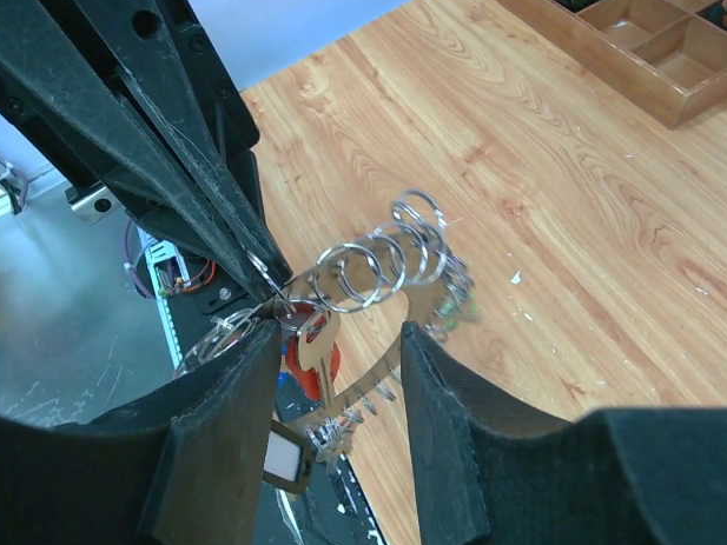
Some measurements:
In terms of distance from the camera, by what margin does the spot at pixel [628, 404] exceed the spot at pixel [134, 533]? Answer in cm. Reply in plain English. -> It's 32.6cm deeper.
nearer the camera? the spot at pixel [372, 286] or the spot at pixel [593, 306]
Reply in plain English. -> The spot at pixel [372, 286] is nearer.
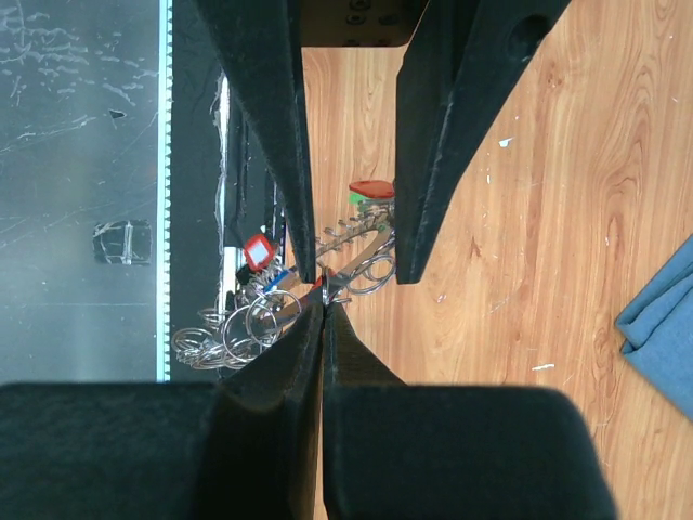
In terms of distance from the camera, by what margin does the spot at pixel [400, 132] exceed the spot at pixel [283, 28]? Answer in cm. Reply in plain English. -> It's 5.7cm deeper.
